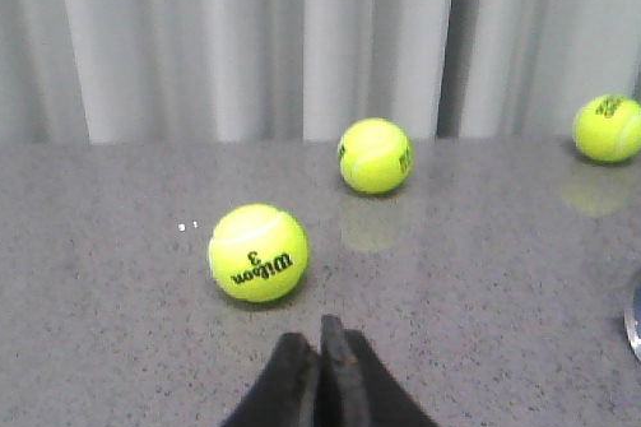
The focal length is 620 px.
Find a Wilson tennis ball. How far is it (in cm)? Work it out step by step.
Location: (611, 128)
Opposite edges: (605, 96), (615, 160)
Apparent size = sqrt((615 - 605)^2 + (160 - 96)^2) = 65 px
Physical size: about 6.3 cm
Depth = focal length * physical size / apparent size = 620 * 6.3 / 65 = 60.1 cm
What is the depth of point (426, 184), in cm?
59.7
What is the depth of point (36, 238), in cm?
51.1
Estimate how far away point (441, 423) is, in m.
0.348
